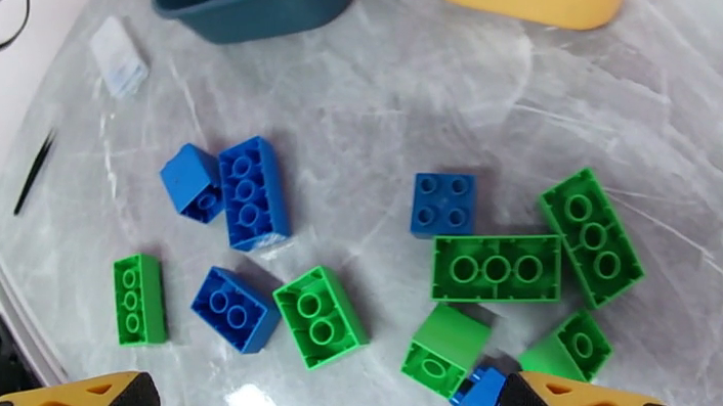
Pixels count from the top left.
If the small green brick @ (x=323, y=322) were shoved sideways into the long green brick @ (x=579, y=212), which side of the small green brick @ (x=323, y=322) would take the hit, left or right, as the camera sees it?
Right.
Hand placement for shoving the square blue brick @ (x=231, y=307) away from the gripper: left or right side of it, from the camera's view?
Right.
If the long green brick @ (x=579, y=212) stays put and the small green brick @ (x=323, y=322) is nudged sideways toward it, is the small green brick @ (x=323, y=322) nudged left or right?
Right.
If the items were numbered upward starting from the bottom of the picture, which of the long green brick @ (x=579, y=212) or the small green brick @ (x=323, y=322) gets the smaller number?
The small green brick.
